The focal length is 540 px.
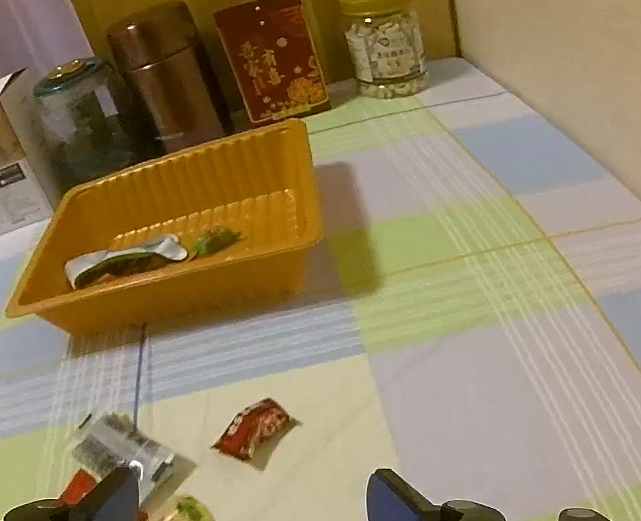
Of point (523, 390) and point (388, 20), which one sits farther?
point (388, 20)

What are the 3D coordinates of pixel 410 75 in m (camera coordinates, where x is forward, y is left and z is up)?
(0.679, -0.120, 0.243)

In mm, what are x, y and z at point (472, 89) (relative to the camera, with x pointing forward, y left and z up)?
(678, -202, 229)

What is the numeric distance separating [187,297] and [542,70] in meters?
0.47

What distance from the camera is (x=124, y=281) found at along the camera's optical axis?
1.281 feet

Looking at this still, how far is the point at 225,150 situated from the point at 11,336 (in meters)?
0.29

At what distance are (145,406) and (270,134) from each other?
0.967 ft

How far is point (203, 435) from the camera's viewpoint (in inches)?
13.56

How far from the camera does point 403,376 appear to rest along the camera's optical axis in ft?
1.16

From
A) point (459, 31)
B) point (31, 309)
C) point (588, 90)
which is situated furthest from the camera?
point (459, 31)

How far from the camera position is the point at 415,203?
50.3 centimetres

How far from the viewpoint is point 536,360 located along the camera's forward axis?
1.111 feet

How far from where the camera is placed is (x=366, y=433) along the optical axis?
32.3cm

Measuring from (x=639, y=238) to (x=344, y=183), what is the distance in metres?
0.29

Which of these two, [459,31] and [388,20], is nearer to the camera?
[388,20]

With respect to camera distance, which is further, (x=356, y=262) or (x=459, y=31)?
(x=459, y=31)

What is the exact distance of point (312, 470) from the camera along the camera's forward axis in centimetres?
31.0

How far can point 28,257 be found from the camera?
23.21 inches

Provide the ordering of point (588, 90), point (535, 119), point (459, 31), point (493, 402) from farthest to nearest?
point (459, 31), point (535, 119), point (588, 90), point (493, 402)

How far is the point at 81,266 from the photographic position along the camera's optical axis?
48.1 cm

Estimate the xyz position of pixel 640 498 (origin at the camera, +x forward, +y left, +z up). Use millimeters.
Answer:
(247, -185, -123)

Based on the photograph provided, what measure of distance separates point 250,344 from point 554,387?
220mm

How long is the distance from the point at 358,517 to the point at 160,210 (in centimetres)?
39.8
